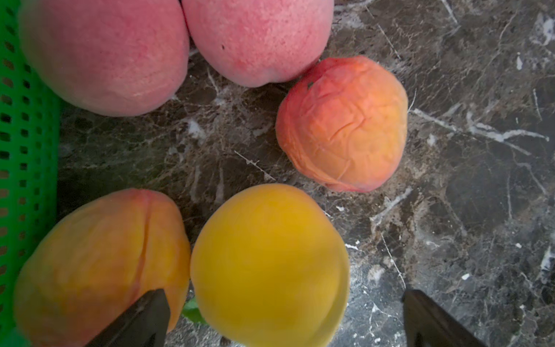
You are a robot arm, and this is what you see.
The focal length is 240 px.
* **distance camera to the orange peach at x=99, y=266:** 102 mm
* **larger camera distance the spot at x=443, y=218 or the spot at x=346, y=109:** the spot at x=443, y=218
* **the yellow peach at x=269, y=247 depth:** 103 mm
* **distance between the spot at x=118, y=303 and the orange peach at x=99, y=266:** 16 mm
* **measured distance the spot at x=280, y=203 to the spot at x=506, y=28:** 262 mm
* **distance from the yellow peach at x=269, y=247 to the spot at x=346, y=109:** 67 mm
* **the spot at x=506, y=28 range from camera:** 208 mm
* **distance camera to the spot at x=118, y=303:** 102 mm
